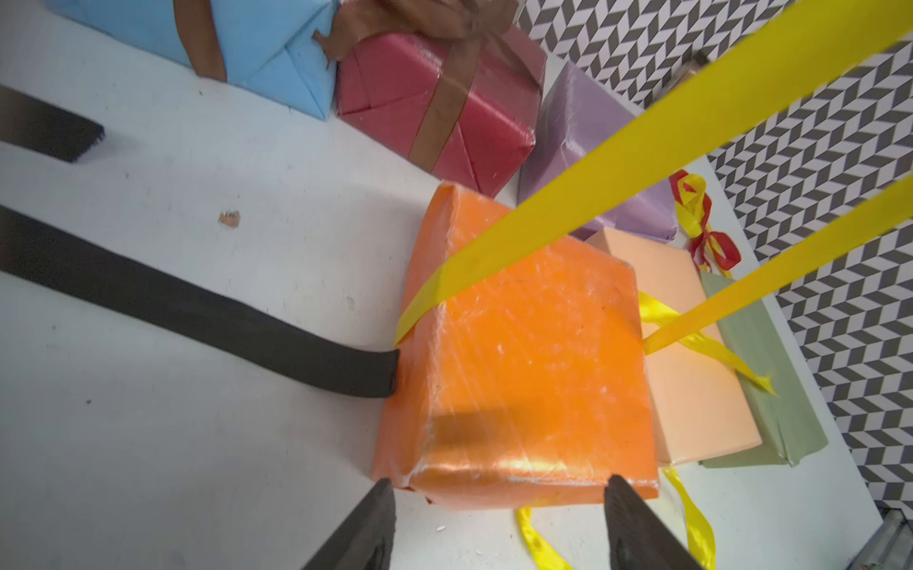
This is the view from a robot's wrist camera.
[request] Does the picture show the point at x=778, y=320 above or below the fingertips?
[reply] Above.
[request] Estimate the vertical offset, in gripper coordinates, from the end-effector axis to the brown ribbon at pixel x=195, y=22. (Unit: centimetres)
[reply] Up: 13.6 cm.
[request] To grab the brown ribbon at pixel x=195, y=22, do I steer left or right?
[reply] Left.
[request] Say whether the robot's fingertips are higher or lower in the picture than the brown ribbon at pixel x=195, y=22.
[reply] Lower.
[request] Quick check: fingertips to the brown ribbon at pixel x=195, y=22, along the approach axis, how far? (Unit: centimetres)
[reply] 16.3 cm.
